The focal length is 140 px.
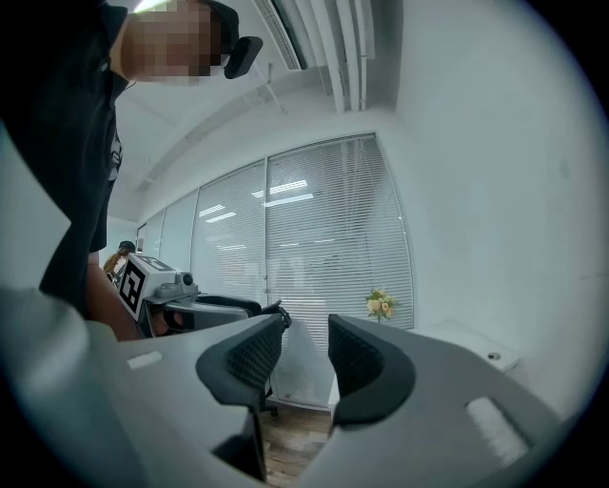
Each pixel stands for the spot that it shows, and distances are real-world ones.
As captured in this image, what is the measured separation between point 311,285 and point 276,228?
0.555m

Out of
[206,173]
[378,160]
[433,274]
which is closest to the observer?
[433,274]

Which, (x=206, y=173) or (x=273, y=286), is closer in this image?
(x=273, y=286)

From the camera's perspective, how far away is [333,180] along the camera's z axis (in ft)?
3.731

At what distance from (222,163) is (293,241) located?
1.485 m

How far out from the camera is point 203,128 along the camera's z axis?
1.758m

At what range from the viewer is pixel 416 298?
32.04 inches

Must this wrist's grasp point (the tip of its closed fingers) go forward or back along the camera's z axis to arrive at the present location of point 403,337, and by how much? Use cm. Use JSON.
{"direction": "back", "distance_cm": 4.5}

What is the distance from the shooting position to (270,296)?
3.708 ft

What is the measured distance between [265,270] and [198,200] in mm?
1434

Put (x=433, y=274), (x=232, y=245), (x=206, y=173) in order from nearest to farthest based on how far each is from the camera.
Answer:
(x=433, y=274)
(x=232, y=245)
(x=206, y=173)

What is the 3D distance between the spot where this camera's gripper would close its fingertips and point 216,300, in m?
0.145

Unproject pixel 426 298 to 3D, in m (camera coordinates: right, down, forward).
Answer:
(0.834, 0.379, 0.788)

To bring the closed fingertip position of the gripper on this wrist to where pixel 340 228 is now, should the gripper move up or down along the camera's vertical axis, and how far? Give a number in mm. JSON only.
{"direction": "up", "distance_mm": 169}

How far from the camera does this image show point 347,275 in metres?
0.995

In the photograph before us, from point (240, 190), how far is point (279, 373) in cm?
181.0

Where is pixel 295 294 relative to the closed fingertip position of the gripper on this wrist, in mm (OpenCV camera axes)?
(-73, 343, 972)

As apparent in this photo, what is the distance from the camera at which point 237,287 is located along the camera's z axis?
4.025ft

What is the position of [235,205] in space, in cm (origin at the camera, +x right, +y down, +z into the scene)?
(-73.1, -39.9, 139.0)

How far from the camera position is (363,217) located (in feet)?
3.371

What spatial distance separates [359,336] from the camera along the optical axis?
0.069m

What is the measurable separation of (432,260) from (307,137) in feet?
5.015

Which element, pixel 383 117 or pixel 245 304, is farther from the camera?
pixel 383 117

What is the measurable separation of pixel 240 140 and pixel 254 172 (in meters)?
0.687

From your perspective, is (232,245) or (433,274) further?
(232,245)

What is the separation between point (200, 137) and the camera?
1.918m

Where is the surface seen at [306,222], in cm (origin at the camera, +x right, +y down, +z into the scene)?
(0.9, -16.9, 114.4)
